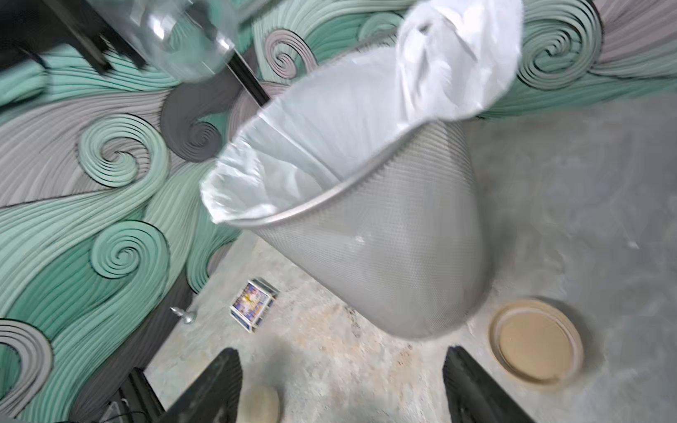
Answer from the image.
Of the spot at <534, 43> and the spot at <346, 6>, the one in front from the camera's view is the spot at <534, 43>.
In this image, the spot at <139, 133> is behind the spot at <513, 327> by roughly 35 cm.
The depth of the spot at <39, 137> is 55 cm.
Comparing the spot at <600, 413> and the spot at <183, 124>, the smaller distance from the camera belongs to the spot at <600, 413>.
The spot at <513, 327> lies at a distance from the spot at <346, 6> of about 59 cm.
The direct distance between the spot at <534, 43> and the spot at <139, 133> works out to 84 cm.
